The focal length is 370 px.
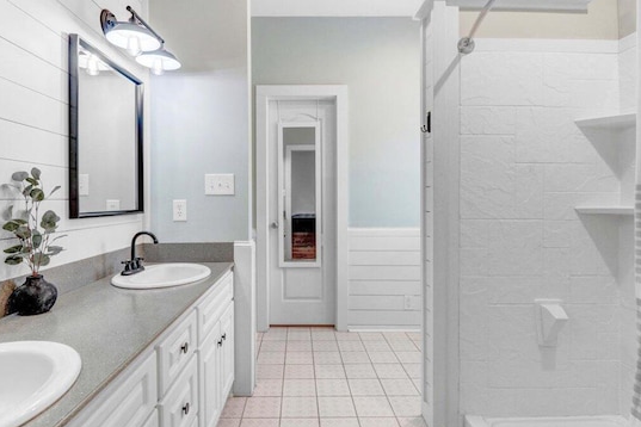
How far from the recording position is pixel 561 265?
183 cm

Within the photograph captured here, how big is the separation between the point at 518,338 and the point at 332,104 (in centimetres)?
227

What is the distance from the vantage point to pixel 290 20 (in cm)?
311

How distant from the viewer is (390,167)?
10.5 feet

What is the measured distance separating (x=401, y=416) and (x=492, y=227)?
1.11 m

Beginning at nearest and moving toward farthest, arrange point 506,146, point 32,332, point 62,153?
point 32,332, point 62,153, point 506,146

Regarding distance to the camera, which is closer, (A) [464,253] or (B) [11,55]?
(B) [11,55]

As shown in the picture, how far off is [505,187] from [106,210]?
1.90 m

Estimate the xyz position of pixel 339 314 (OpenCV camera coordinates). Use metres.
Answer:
(0.16, 0.88, 3.22)

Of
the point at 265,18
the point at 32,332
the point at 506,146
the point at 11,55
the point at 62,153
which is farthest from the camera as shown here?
the point at 265,18

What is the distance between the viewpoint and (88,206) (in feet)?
5.09

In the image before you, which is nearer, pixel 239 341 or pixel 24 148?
pixel 24 148

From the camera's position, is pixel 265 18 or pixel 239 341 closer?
pixel 239 341

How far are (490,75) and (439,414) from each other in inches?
65.3

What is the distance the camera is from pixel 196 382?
1.41 meters

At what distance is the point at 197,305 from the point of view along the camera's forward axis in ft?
4.68

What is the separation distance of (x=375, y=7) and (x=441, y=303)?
97.3 inches

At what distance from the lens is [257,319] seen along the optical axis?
3191 mm

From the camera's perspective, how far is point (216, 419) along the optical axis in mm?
1688

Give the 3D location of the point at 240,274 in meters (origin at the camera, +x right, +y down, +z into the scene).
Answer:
(-0.46, 0.35, 2.08)

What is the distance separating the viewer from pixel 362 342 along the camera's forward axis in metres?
3.01

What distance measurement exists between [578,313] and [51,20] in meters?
2.62

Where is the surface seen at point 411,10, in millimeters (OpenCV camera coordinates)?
(760, -1723, 3109)
